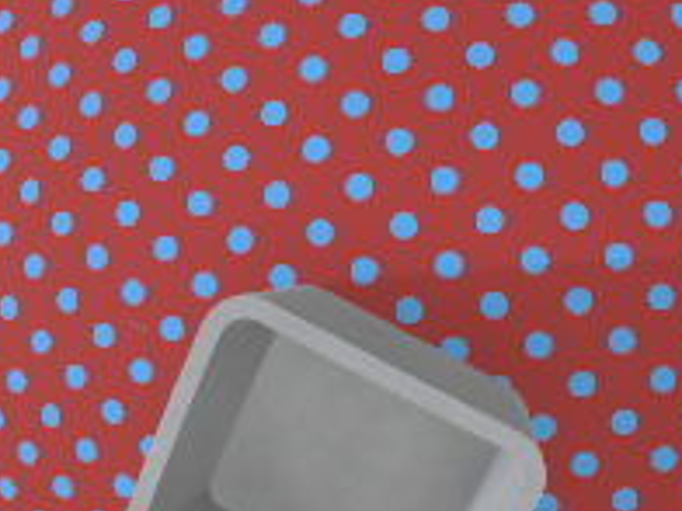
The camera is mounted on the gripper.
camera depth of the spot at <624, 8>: 26 centimetres.
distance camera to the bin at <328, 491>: 28 centimetres.
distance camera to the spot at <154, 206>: 29 centimetres.
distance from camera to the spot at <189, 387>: 21 centimetres.
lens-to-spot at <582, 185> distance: 26 centimetres.
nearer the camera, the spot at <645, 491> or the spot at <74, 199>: The spot at <645, 491>.
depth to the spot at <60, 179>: 30 centimetres.
